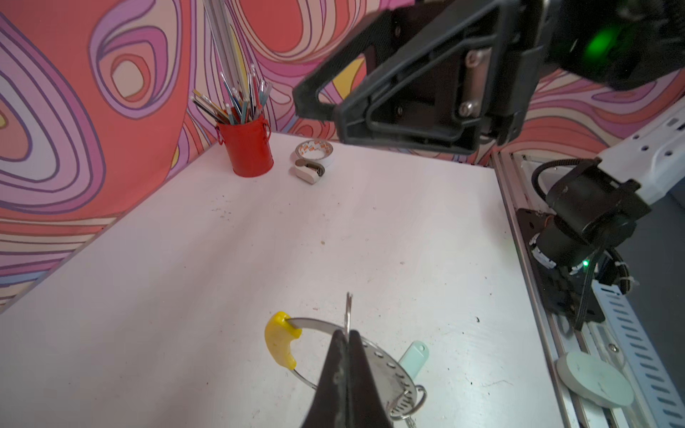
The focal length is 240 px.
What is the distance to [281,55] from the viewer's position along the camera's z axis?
626 millimetres

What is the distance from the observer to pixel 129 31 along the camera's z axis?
0.447m

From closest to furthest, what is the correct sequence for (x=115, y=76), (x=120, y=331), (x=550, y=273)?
(x=120, y=331), (x=550, y=273), (x=115, y=76)

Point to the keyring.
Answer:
(387, 372)

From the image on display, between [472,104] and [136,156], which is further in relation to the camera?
[136,156]

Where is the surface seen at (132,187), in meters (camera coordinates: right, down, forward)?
(-0.440, -0.044, 0.495)

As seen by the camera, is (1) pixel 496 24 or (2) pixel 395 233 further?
(2) pixel 395 233

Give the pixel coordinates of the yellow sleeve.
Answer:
[278, 340]

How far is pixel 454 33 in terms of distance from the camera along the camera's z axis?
9.9 cm

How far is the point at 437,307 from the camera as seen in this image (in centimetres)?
33.7

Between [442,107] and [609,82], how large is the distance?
86mm

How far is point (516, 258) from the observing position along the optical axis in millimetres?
395

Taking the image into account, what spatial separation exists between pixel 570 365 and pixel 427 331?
152mm

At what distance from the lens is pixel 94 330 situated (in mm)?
313

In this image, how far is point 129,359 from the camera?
28.9 cm

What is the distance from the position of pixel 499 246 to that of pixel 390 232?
185mm

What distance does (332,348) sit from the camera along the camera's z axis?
8.2 centimetres

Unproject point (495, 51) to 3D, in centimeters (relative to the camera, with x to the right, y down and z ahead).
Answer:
(6.8, -6.7, 10.8)

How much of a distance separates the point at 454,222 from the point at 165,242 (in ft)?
1.695

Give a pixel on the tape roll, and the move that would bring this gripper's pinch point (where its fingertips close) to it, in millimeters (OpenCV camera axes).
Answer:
(314, 149), offset (-76, -192, 507)
